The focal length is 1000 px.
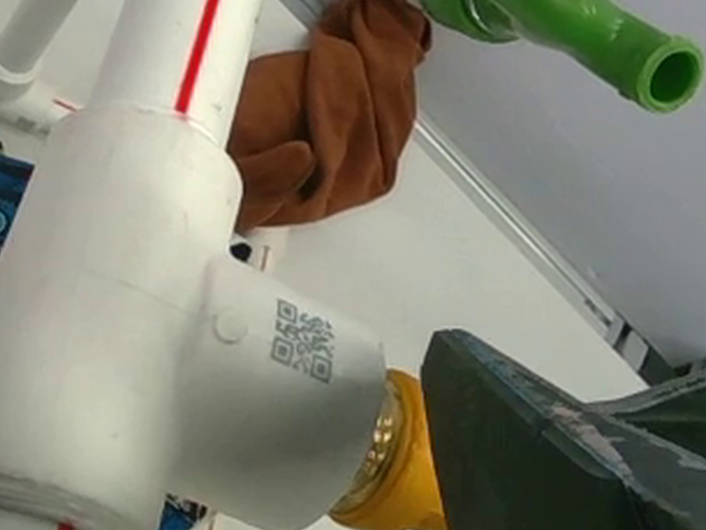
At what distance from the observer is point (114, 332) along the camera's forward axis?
0.445ft

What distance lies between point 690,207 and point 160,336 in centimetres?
74.8

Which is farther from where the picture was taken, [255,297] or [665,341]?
[665,341]

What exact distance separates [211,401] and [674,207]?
2.446 feet

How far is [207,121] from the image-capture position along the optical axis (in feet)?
0.529

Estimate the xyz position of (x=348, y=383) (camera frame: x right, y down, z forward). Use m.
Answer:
(-0.001, 0.018, 0.155)

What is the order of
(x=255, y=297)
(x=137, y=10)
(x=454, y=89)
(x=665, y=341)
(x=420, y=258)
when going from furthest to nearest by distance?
(x=665, y=341)
(x=454, y=89)
(x=420, y=258)
(x=137, y=10)
(x=255, y=297)

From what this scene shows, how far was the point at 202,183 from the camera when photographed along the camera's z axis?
0.152 meters

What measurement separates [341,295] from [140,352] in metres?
0.552

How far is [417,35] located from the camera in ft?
2.576

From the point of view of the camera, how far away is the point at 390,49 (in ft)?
2.501

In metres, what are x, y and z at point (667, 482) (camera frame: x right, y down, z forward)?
(0.027, 0.019, 0.095)

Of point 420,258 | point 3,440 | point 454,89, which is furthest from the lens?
point 454,89

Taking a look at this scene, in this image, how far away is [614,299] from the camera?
92.1cm

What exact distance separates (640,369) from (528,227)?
152 millimetres

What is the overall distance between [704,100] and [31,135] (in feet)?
1.585

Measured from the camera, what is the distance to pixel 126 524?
0.128 meters

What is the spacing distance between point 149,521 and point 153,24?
0.083 meters

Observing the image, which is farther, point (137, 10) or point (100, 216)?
point (137, 10)

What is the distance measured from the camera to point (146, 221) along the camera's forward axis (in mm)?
144

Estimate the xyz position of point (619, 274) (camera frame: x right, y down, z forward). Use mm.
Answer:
(219, 7, 901)

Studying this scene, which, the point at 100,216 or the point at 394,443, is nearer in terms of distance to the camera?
the point at 100,216

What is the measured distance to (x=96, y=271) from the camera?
13.8 cm
